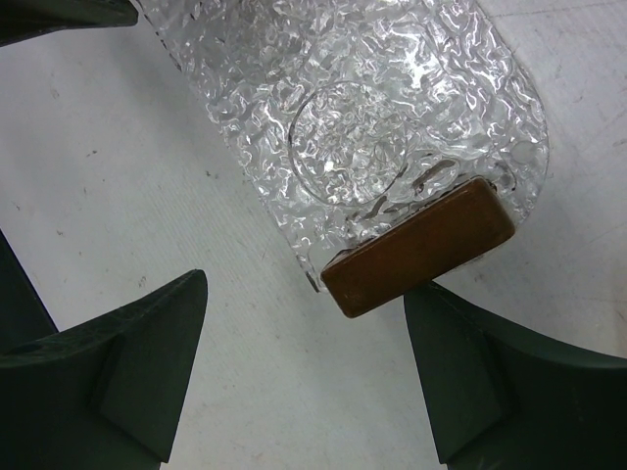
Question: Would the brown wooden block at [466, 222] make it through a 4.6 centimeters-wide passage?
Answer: yes

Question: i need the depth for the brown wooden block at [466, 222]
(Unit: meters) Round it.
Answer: 0.11

